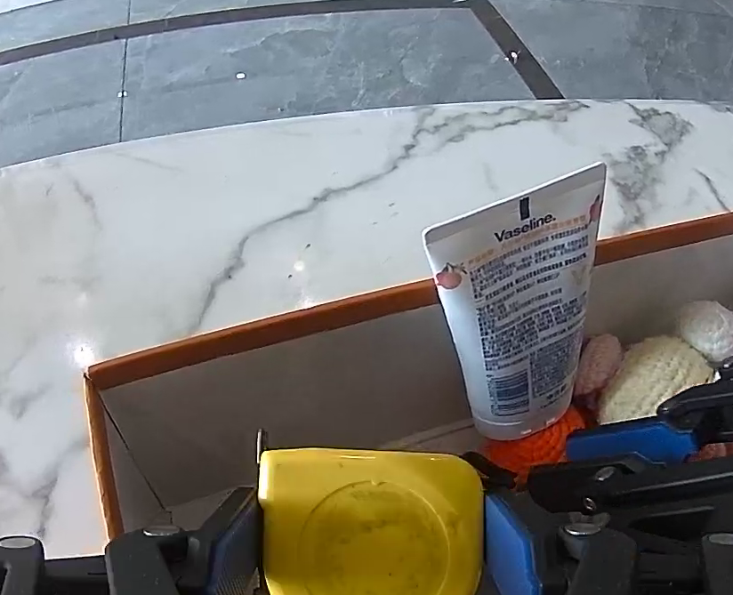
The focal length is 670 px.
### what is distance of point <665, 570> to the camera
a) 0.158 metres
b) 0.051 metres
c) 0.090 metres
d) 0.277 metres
c)

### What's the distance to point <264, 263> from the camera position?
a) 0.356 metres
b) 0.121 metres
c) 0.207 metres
a)

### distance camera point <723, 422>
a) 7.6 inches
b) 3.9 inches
a)

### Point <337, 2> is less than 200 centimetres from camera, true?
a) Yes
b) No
a)

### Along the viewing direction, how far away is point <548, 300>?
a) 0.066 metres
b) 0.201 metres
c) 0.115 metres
b)

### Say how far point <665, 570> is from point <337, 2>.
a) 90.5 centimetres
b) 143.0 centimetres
b)

